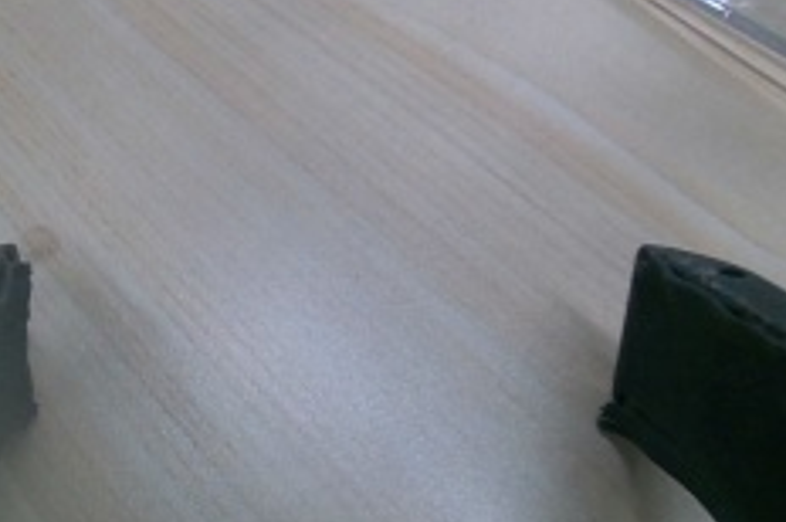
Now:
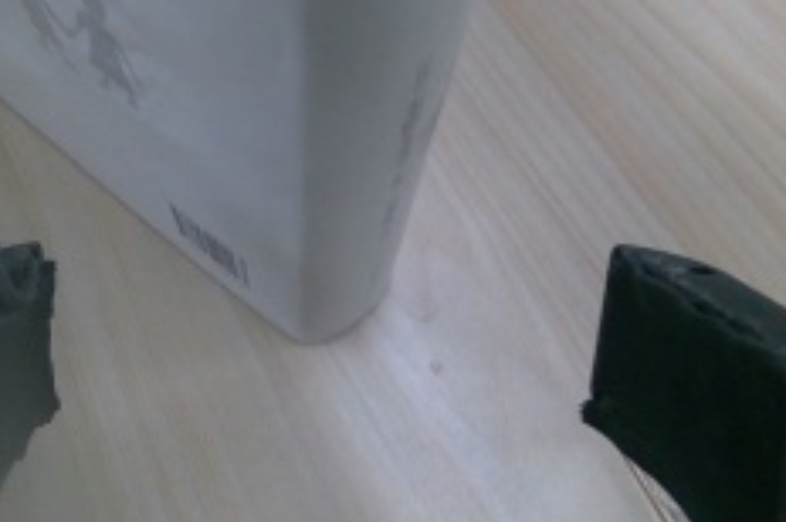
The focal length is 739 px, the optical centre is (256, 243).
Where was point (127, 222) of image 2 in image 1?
out of view
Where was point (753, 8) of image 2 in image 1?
out of view
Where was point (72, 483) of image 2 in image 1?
out of view
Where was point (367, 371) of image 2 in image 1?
out of view
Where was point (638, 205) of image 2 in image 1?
out of view
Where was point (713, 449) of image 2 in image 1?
on the gripper
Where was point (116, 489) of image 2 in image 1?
out of view
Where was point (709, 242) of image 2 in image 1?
out of view
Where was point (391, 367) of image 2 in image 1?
out of view
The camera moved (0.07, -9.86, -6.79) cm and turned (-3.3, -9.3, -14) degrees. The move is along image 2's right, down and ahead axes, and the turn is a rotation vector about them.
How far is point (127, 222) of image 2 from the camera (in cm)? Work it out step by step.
Match in image 1: out of view, so can't triangulate
Depth ≈ 23.2 cm
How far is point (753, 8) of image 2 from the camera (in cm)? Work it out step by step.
Match in image 1: out of view, so can't triangulate
Depth ≈ 25.6 cm
